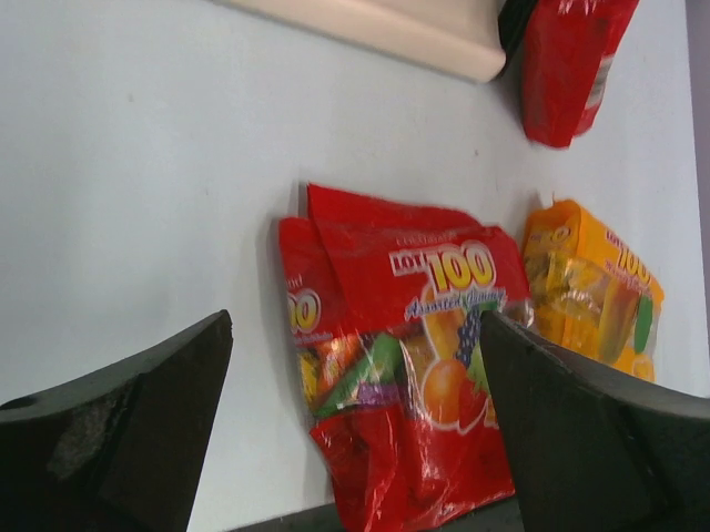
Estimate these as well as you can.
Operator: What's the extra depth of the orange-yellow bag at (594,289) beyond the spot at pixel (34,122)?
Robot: ~149 mm
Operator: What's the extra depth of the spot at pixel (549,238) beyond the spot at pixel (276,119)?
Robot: ~101 mm
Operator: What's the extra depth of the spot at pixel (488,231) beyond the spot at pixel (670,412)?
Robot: ~213 mm
